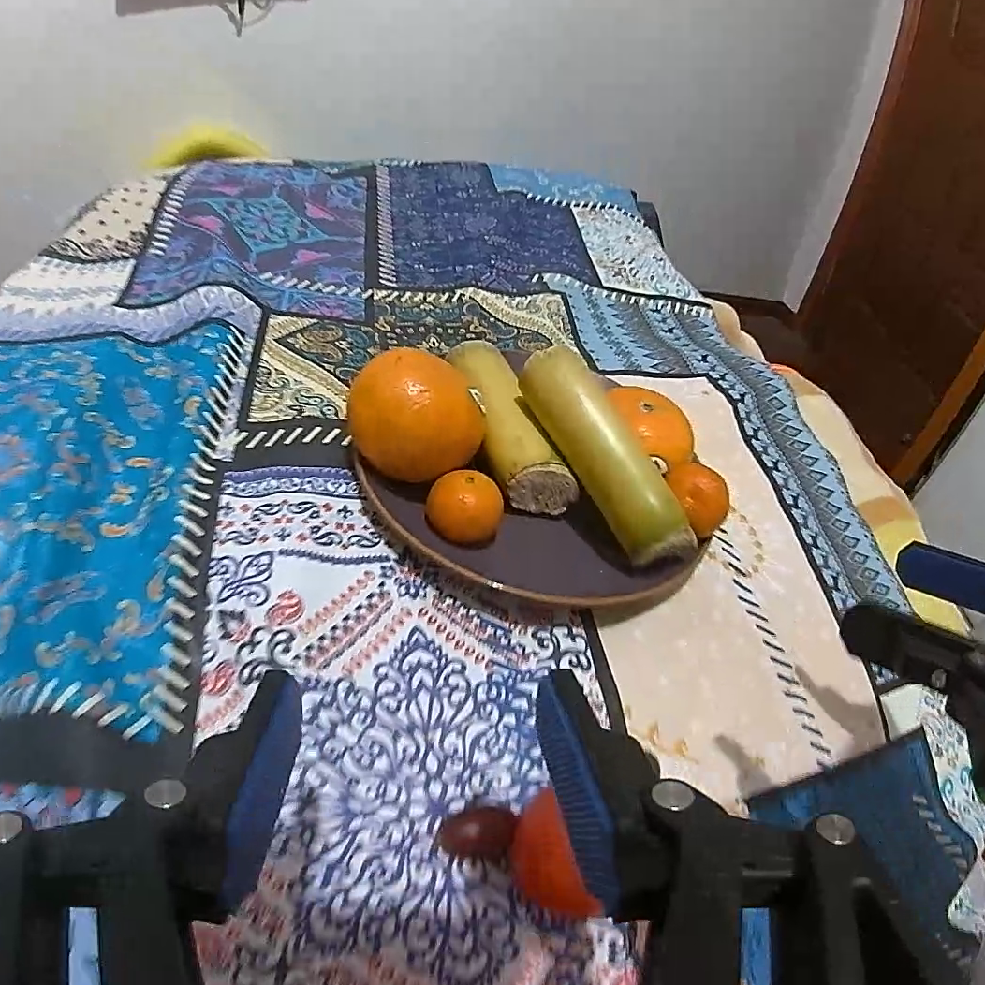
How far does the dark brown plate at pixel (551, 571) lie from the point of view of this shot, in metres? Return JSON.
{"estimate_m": 0.257}
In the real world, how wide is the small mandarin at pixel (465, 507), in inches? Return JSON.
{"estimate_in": 1.4}
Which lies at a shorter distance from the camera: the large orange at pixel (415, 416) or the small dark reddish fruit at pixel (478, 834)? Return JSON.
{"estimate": "small dark reddish fruit"}
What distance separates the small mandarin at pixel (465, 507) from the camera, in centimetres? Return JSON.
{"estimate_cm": 25.0}
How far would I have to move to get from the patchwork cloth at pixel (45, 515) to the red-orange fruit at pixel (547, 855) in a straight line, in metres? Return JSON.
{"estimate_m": 0.249}
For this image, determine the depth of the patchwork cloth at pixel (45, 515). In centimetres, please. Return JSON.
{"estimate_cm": 22.6}
